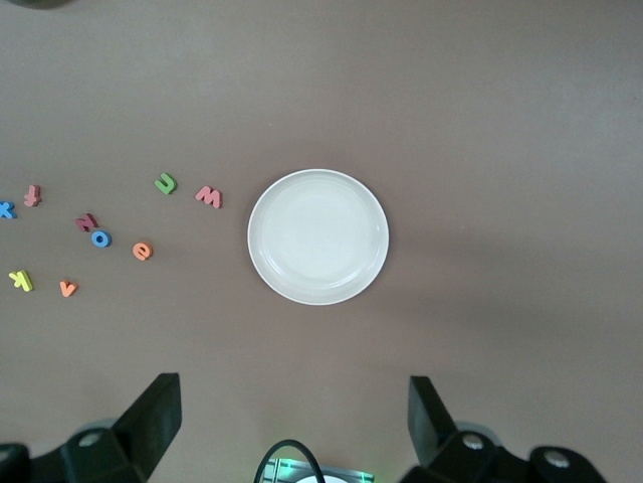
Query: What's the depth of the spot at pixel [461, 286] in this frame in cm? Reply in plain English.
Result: In camera coordinates, the spot at pixel [461, 286] has a depth of 58.2 centimeters.
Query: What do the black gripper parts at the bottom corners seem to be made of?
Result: Black plastic or metal
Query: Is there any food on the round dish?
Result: No, it's empty.
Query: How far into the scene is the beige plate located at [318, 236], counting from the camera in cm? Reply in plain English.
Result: The photo places the beige plate located at [318, 236] at a depth of 56.7 centimeters.
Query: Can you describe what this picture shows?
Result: A white plate sits on a plain grey-brown surface with small colorful letter shapes scattered to its left, and black gripper parts are visible along the bottom edge.
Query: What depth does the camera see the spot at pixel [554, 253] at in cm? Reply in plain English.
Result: The depth at the spot at pixel [554, 253] is 56.1 centimeters.
